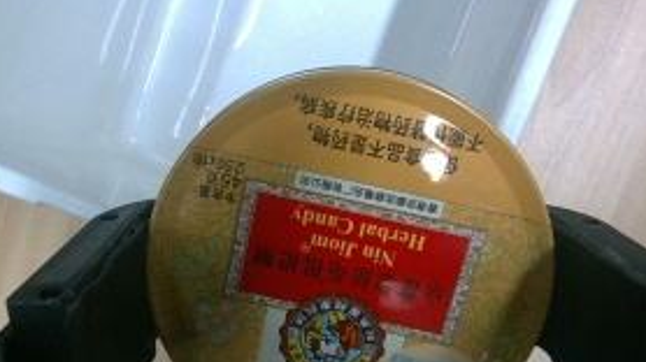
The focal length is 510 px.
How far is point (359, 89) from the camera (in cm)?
7.9
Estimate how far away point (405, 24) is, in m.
0.26
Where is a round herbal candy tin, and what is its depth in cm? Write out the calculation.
Pixel: (352, 235)
Edges: (149, 263), (551, 263)
Size in the image = 551 - 149 = 402 px
Physical size ≈ 6.9 cm
Distance from the camera = focal length × physical size / size in the image = 510 × 6.9 / 402 = 8.8 cm
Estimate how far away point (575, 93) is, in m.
0.25
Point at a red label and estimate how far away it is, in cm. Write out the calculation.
Pixel: (324, 249)
Edges: (246, 240), (457, 286)
Size in the image = √((457 - 246)² + (286 - 240)²) = 216 px
Physical size ≈ 3.6 cm
Distance from the camera = focal length × physical size / size in the image = 510 × 3.6 / 216 = 8.5 cm
